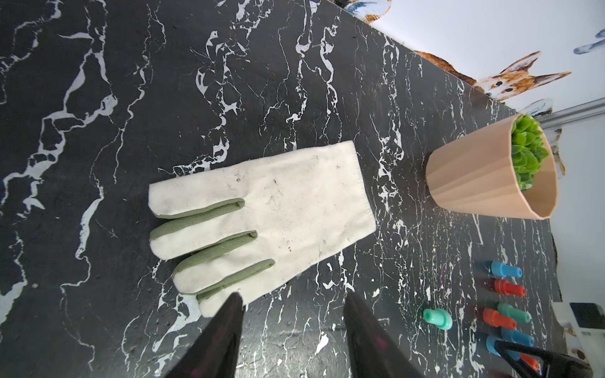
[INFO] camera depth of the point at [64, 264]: 17.1cm
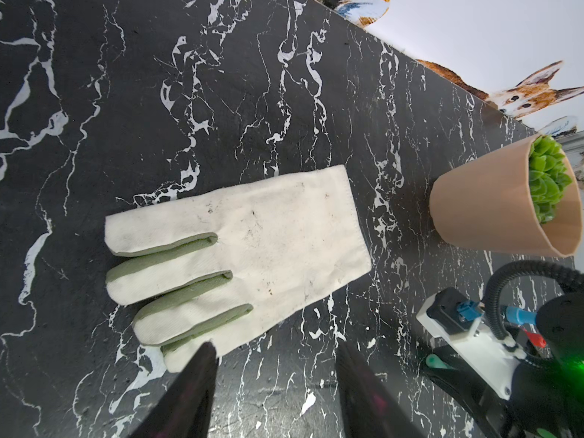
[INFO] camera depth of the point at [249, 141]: 26.3cm
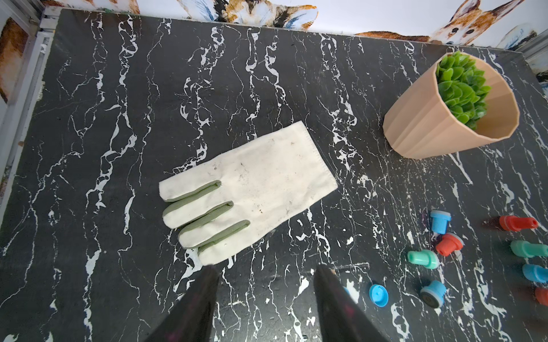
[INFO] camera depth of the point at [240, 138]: 32.6cm
